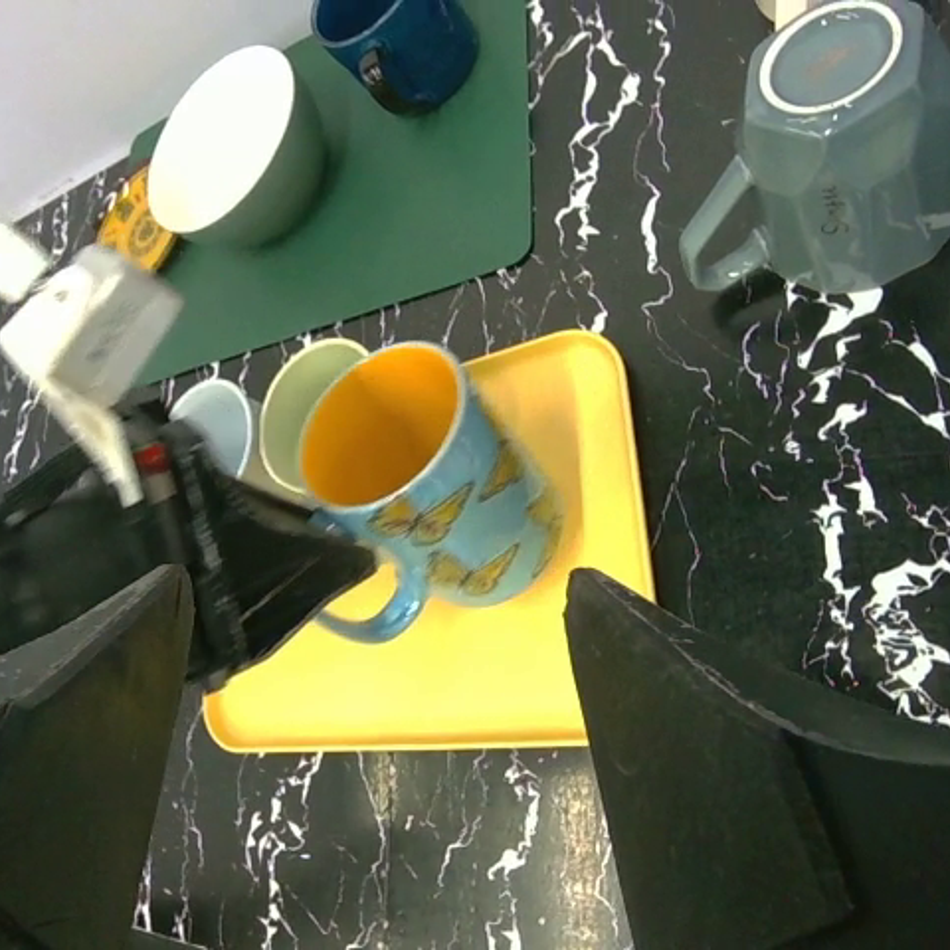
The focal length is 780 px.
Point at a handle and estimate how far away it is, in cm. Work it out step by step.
Position in the image: (375, 70)
Edge pixels: (365, 51), (405, 114)
Apparent size = √((405 - 365)² + (114 - 51)²) = 75 px
True size ≈ 5.1 cm
Distance from the camera = focal length · true size / apparent size = 780 · 5.1 / 75 = 53.0 cm
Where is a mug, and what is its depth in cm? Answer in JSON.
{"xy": [410, 505], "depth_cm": 30.9}
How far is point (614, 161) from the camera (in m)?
0.46
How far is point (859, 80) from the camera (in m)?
0.28
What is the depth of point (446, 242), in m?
0.52
